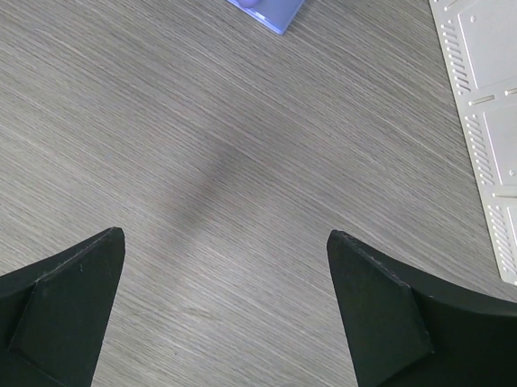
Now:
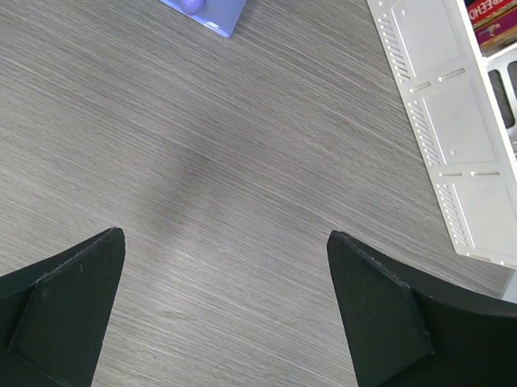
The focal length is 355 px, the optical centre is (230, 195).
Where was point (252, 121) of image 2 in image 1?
[297, 122]
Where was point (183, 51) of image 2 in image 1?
[233, 45]
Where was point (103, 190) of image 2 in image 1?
[140, 180]
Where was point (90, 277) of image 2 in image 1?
on the gripper
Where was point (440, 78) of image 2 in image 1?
[507, 92]
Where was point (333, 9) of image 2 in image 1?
[393, 12]
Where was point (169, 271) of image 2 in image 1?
[198, 267]
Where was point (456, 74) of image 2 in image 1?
out of view
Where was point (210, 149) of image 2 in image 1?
[252, 147]
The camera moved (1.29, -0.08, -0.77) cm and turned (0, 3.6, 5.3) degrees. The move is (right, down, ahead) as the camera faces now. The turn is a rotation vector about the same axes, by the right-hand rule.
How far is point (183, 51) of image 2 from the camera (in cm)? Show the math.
In image 1: (233, 45)
Lens distortion: small
Without the rotation = (233, 45) rotated by (0, -3.6, -5.3) degrees = (197, 46)
Parallax in x = 197 - 183 = 14 px
Pixels from centre = 197 - 230 = -33 px
Depth = (focal length * move right - pixels from centre * move ahead) / parallax = (355 * 1.29 - (-33) * (-0.77)) / 14 = (457.95 - 25.41) / 14 = 432.54 / 14 = 30.9 cm
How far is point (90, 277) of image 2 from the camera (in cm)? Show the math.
In image 1: it moves with the camera, so can't triangulate
Estimated depth ≈ 11.4 cm
